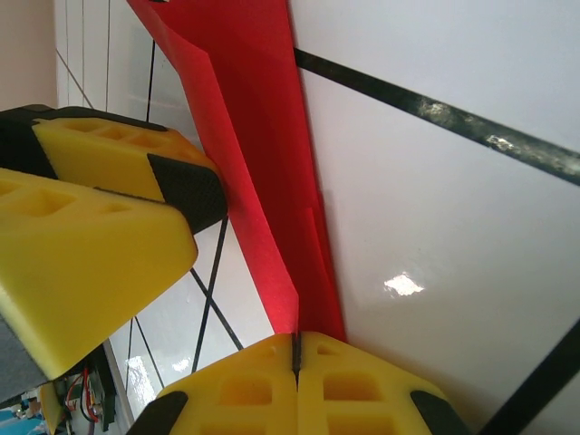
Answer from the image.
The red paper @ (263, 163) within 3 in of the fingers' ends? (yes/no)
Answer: yes
